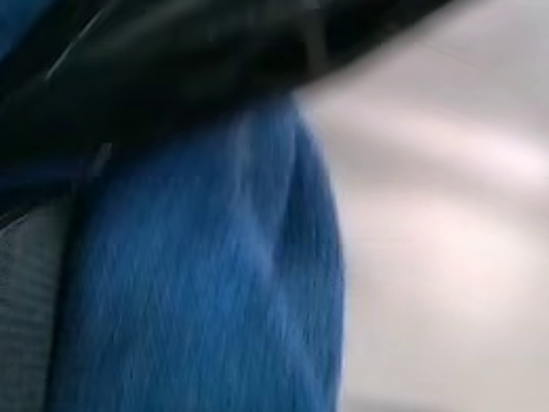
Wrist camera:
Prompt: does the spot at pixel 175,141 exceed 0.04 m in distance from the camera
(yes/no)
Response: yes

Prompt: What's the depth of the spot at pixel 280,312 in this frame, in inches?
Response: Somewhere near 3.5 in.

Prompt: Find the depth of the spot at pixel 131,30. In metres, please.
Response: 0.076 m from the camera.

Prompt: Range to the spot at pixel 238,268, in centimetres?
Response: That's 8.8 cm.

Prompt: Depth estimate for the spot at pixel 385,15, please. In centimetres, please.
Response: I'd say 8.2 cm.

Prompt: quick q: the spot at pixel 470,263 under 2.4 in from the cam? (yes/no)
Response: no

